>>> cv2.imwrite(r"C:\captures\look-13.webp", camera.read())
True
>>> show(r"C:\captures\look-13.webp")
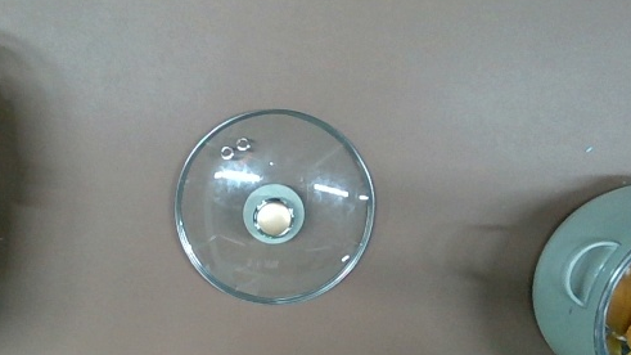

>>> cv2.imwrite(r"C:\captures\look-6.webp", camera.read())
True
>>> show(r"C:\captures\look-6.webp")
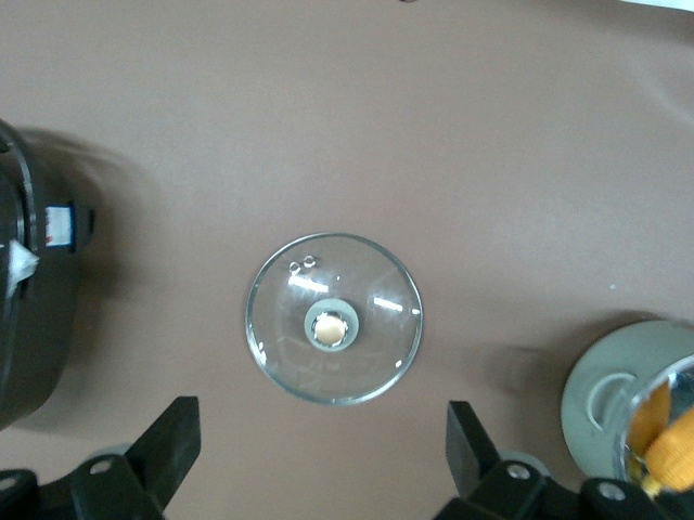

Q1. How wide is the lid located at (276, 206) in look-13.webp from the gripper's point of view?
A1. about 0.239 meters

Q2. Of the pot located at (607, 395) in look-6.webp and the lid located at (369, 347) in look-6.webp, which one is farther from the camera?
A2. the lid

